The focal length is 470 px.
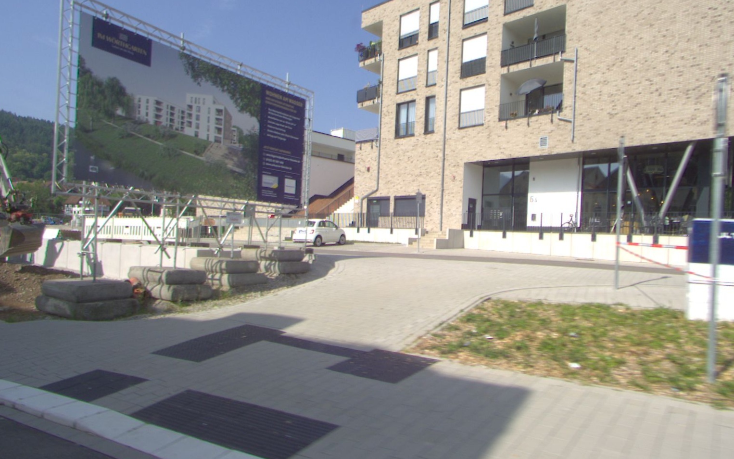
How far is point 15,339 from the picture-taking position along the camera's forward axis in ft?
22.3

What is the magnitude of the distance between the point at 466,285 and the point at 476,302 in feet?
5.56

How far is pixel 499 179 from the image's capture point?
3268 centimetres

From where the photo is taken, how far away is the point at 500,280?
982 centimetres

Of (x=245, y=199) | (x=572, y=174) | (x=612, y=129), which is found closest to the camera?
(x=245, y=199)

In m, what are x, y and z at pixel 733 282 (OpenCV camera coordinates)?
(4.92, 0.68, 6.02)

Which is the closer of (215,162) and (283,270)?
(215,162)

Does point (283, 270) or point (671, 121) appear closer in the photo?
point (283, 270)

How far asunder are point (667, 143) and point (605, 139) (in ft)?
9.32

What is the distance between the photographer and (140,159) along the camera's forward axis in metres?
10.1

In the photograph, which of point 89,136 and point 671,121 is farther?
point 671,121

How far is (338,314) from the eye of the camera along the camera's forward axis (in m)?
7.44

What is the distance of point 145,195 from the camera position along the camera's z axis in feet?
33.1

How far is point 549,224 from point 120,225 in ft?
73.5

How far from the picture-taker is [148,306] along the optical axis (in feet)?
33.2

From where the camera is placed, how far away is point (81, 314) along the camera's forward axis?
8738mm

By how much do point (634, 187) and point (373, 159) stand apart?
18.5 meters

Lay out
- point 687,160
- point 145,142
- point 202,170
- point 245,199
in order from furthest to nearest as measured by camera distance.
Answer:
point 687,160 > point 245,199 > point 202,170 > point 145,142

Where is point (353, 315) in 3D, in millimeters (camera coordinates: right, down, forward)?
(-203, 1293, 7352)

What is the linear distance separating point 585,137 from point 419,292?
19.3 metres

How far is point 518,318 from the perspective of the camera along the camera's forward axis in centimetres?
666

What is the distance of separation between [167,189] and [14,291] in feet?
21.2

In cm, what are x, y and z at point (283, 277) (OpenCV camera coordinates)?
(-216, 122, 1247)
